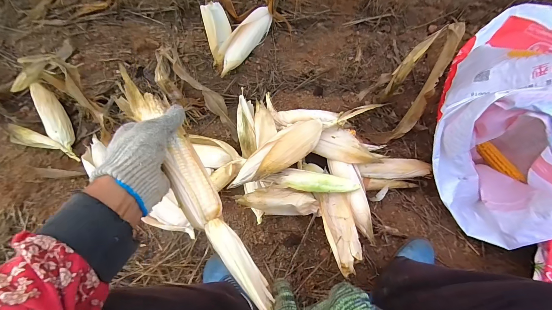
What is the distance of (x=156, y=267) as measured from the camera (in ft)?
2.023

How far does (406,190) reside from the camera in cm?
72.9

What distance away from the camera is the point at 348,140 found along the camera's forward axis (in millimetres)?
659

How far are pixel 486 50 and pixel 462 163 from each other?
13.28 inches

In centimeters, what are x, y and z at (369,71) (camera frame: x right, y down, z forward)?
(31.3, -28.0, 81.9)

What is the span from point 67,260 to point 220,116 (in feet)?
1.956

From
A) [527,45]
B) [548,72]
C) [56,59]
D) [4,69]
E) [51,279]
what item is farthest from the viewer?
[4,69]

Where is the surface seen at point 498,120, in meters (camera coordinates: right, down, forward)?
(0.434, -0.066, 0.477)

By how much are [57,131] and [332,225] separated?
81.8cm

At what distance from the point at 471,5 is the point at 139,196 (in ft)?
3.795

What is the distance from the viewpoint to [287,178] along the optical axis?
0.601m

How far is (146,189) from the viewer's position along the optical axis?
0.815 feet

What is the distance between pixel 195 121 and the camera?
0.761 meters

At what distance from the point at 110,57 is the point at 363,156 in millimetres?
849

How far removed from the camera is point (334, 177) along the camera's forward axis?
23.82 inches

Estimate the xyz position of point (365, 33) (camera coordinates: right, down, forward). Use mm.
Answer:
(313, -426, 854)

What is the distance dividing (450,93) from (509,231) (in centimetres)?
35.1

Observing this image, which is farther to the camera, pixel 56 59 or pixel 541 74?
pixel 56 59

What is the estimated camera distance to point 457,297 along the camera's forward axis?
33.0cm

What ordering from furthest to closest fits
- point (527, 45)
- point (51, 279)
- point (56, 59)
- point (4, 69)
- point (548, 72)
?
point (4, 69) → point (527, 45) → point (56, 59) → point (548, 72) → point (51, 279)

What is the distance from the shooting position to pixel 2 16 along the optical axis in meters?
0.878

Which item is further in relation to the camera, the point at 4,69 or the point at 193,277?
the point at 4,69

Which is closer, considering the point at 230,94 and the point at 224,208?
the point at 224,208
